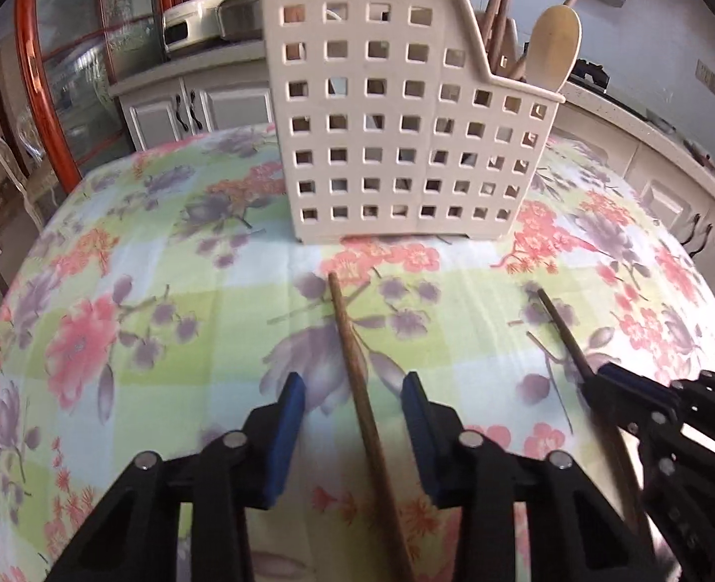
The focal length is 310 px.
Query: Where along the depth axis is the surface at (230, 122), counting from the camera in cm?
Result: 70.4
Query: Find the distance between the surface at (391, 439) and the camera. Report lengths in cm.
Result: 11.6
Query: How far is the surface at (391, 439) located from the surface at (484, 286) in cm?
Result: 10.2
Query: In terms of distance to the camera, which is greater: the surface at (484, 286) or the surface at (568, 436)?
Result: surface at (484, 286)
